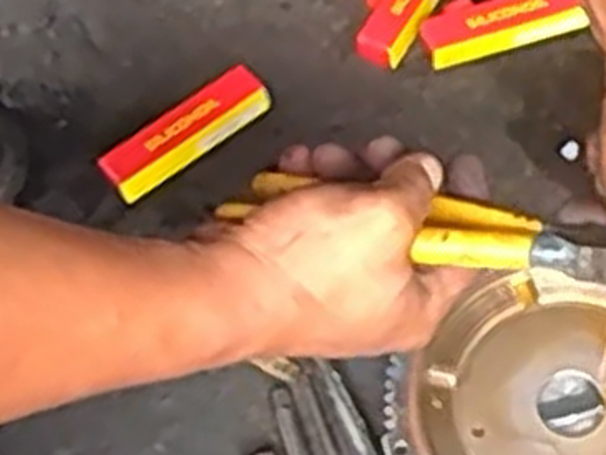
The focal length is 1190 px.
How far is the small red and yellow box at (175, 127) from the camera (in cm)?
71.3
